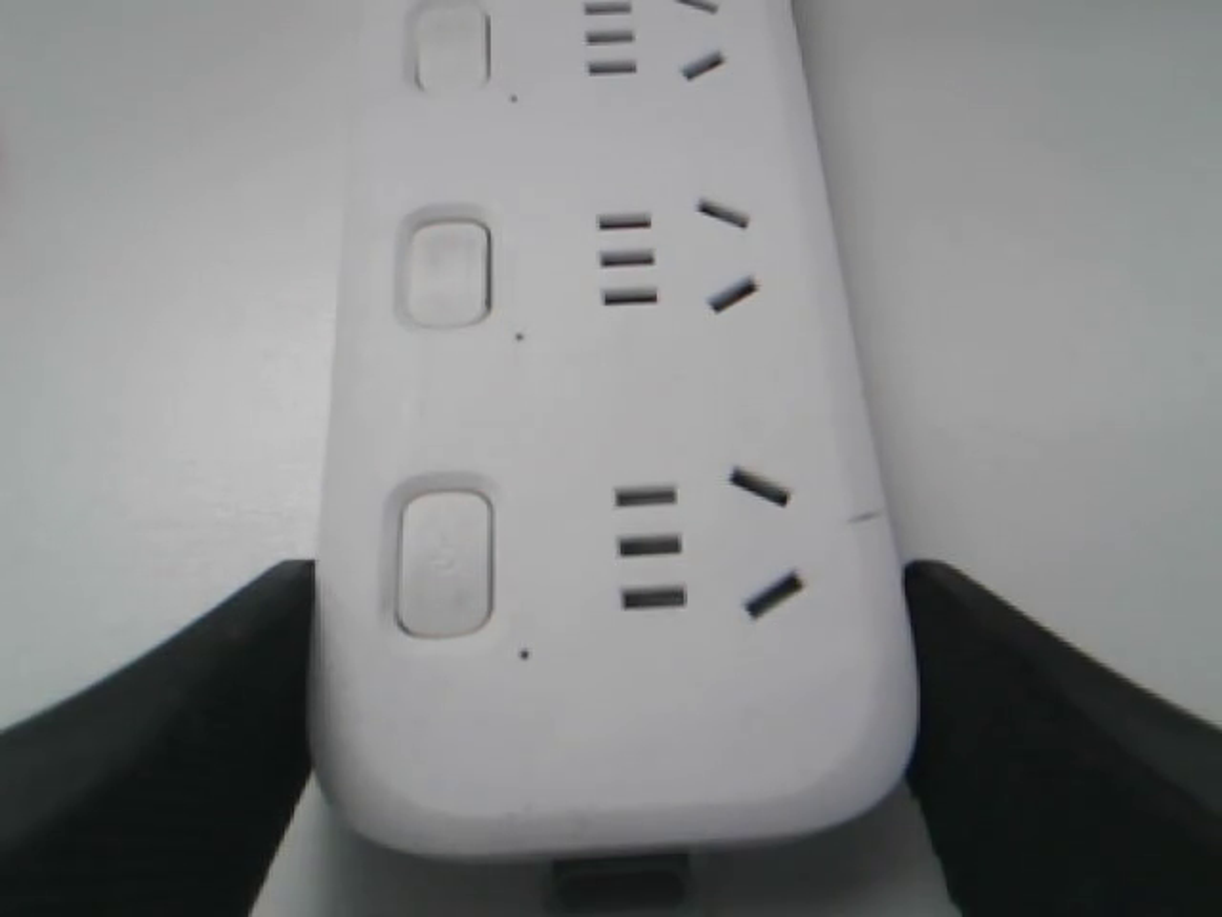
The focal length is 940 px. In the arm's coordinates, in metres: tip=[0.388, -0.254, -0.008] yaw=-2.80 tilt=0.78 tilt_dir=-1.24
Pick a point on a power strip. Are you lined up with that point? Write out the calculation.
Power strip: at (613, 625)
Going straight down, the gripper lands at: (620, 666)
Offset right in the image: about -0.002 m
Offset up in the image: about 0.002 m
Image right, in the arm's axes = (cos(yaw), sin(yaw)) = (cos(-2.80), sin(-2.80)) = (-0.942, -0.335)
Image up, in the arm's axes = (-sin(yaw), cos(yaw)) = (0.335, -0.942)
Move = offset right * image right + offset up * image up = -0.002 * (-0.942, -0.335) + 0.002 * (0.335, -0.942) = (0.003, -0.001) m
Goal = tip + move = (0.388, -0.254) + (0.003, -0.001) = (0.391, -0.255) m
Distance to move = sqrt(0.003^2 + (-0.001)^2) = 0.003 m
Lined up (within 0.02 m)? 0.003 < 0.02, so yes
